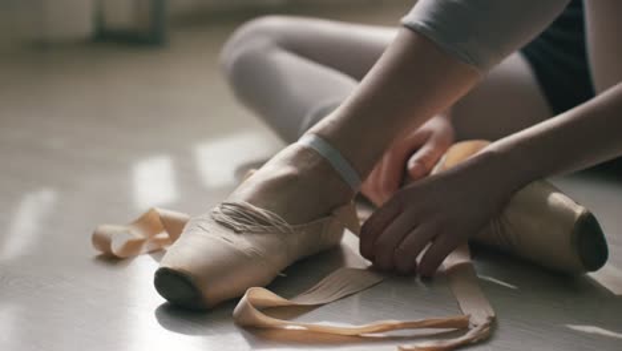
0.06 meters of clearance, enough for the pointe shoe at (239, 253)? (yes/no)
No.
